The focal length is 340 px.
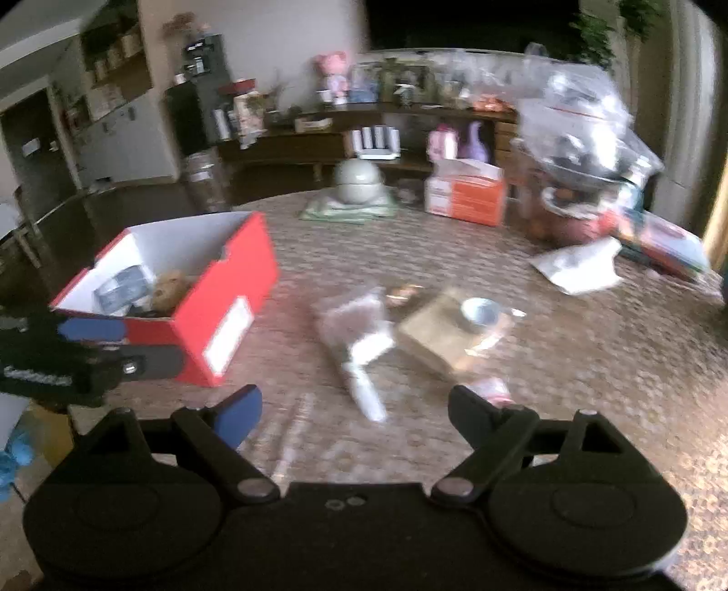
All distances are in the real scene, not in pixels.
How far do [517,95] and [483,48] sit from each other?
31.4 centimetres

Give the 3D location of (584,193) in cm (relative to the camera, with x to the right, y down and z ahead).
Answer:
(34.0, -17.5, 40.4)

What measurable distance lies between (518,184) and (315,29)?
2033 millimetres

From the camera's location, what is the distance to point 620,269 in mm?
420

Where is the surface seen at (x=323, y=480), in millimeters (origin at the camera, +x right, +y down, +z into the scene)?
(-28, 142, 258)

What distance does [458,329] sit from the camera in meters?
0.341

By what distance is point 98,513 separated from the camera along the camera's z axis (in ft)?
0.125

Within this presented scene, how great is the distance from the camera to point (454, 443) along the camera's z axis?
273 millimetres

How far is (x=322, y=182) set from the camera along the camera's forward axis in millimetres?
2048

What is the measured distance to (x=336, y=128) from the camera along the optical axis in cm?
184.5

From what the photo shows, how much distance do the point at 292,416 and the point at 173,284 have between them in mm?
268

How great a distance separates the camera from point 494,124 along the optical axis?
1382 mm

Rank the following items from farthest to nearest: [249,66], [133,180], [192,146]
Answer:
[133,180] → [192,146] → [249,66]

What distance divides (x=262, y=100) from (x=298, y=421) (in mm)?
2521

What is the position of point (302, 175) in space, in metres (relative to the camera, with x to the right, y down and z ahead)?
(-0.375, -0.935, 2.195)

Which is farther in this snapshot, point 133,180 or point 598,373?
point 133,180

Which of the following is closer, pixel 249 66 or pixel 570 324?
pixel 570 324

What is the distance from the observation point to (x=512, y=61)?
127.8cm

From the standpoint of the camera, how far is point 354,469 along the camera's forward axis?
0.266 metres

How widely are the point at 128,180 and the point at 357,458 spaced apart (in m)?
4.148

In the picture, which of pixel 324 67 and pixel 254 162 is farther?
pixel 254 162

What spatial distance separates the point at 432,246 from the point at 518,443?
1.507 feet

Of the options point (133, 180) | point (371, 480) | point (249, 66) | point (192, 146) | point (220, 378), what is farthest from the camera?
point (133, 180)
